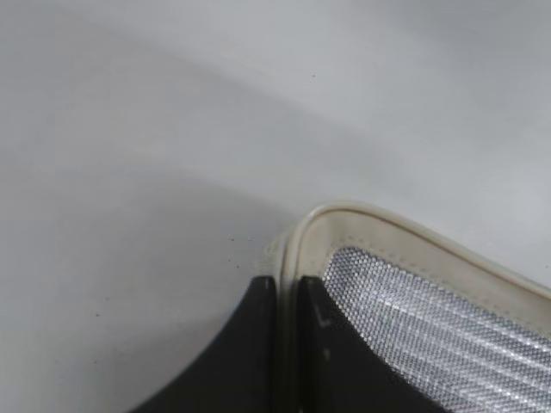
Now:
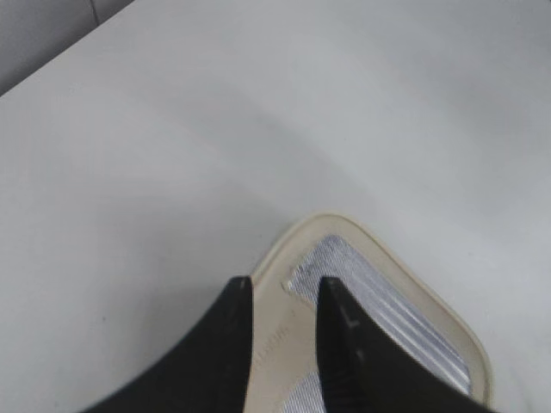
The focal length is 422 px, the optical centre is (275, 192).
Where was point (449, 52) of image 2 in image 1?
out of view
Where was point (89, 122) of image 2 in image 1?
out of view
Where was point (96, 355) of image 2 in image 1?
out of view
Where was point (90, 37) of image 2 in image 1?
out of view
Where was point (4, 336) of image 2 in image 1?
out of view
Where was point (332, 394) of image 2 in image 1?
on the gripper
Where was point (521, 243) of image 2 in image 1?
out of view
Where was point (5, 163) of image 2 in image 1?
out of view
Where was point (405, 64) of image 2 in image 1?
out of view
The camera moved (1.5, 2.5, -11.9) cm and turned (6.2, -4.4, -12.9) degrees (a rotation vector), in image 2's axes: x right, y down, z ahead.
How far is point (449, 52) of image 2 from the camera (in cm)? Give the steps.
In image 1: out of view, so can't triangulate
Depth ~ 54.7 cm
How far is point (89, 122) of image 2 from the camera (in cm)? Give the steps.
In image 1: out of view, so can't triangulate
Depth ~ 42.4 cm
